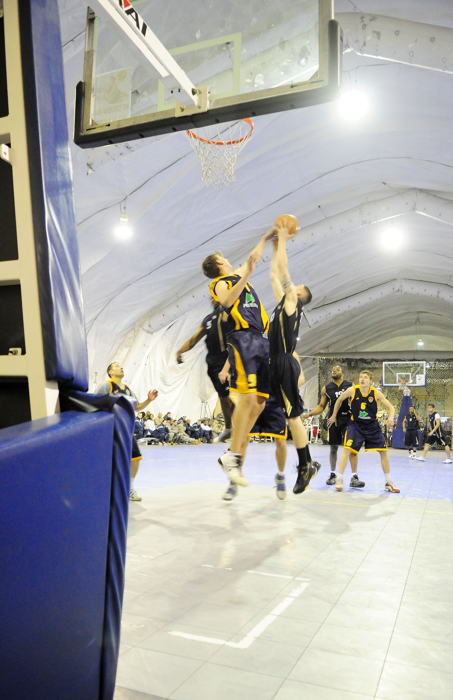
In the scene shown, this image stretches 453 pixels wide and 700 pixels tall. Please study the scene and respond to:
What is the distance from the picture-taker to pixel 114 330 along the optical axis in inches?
645

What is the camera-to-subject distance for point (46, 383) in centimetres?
206

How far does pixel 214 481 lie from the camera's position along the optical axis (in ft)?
28.6

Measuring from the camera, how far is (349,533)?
4.86 meters

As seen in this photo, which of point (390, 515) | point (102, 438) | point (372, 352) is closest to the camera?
point (102, 438)

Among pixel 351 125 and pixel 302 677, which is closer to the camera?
pixel 302 677

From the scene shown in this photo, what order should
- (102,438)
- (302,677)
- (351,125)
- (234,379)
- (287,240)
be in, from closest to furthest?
(102,438) → (302,677) → (234,379) → (351,125) → (287,240)

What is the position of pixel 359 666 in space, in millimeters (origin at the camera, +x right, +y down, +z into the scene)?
(588, 1402, 2311)

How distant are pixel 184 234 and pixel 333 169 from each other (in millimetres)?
4137

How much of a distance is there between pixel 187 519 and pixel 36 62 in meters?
4.34

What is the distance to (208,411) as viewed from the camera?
23.6 meters

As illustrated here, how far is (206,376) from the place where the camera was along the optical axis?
2261cm

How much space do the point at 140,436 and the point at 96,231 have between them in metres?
8.35

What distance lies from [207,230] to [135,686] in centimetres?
1275

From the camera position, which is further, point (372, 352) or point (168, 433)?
point (372, 352)

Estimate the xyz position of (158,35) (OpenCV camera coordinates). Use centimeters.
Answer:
(-56, -259, 430)

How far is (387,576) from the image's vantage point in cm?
361

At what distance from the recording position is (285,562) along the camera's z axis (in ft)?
12.7

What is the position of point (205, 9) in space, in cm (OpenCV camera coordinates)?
(-19, -307, 471)

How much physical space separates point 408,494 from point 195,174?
797cm

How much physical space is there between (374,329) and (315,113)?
23.7 m

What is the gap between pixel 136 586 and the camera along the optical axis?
3334 mm

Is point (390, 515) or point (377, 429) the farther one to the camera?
point (377, 429)
